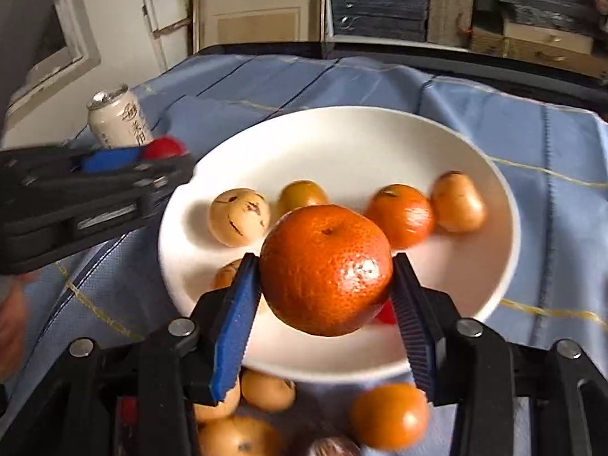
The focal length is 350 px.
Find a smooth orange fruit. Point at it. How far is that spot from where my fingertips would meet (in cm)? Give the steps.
Where the fingertips would meet: pixel (326, 271), depth: about 12.9 cm
Smooth orange fruit: pixel (324, 264), depth: about 10.2 cm
Forward = object depth - fingertip depth = 10.2 - 12.9 = -2.7 cm
Right of the fingertips: about -0.1 cm
Down from the fingertips: about -1.0 cm
Total distance = sqrt(forward^2 + right^2 + down^2) = sqrt((-2.7)^2 + (-0.1)^2 + (-1.0)^2) = 2.9 cm
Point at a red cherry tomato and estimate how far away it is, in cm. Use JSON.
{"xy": [162, 148], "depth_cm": 21.4}
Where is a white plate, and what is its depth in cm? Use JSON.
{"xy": [355, 150], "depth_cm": 32.3}
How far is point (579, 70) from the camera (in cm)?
96.9
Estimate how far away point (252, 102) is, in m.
0.45
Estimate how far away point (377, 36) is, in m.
1.30
